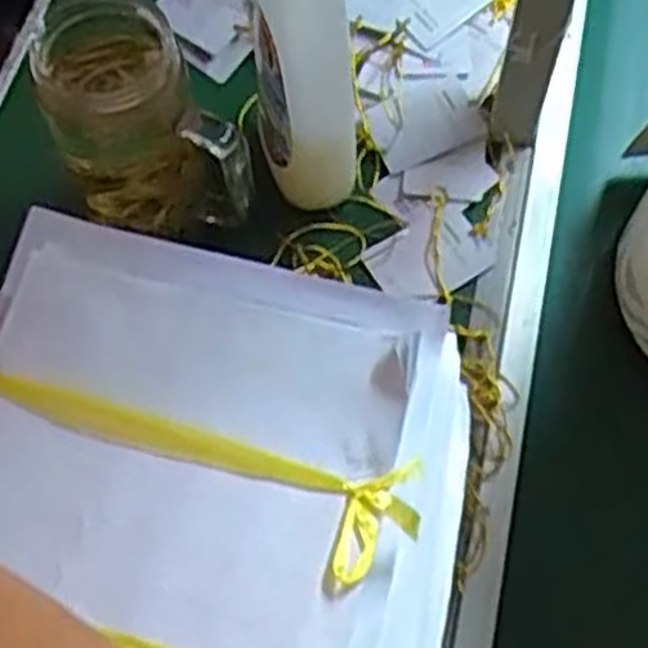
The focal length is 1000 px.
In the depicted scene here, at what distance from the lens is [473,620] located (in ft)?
1.68

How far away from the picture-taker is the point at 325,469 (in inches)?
17.25

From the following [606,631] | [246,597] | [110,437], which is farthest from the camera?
[606,631]

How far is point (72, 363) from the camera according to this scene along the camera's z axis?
0.47m

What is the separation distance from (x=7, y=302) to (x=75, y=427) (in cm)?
7.7

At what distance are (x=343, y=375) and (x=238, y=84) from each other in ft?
0.99

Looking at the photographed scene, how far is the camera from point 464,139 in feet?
2.08

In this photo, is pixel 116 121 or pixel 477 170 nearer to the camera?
pixel 116 121

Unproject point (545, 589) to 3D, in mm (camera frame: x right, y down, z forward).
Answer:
(116, 139, 528)

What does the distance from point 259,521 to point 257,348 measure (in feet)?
0.27

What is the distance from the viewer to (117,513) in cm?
42.6

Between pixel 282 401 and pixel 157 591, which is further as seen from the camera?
pixel 282 401

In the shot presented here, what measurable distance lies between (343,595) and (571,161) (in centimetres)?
35.2

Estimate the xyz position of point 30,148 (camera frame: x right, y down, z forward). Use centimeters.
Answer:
(-18.5, -11.1, 63.6)

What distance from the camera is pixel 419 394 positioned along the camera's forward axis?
46.0 centimetres

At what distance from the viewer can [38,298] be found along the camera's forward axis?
47.7 cm

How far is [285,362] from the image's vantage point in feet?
1.51

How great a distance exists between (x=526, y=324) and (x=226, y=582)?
0.25 meters

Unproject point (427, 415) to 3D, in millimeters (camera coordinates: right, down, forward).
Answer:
(48, 42, 465)

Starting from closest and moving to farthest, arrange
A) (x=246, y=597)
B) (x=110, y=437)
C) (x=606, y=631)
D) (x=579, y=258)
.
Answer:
(x=246, y=597), (x=110, y=437), (x=606, y=631), (x=579, y=258)

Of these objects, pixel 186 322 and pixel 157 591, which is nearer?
pixel 157 591

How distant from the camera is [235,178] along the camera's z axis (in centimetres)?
52.9

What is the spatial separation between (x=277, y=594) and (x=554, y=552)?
19.1 centimetres
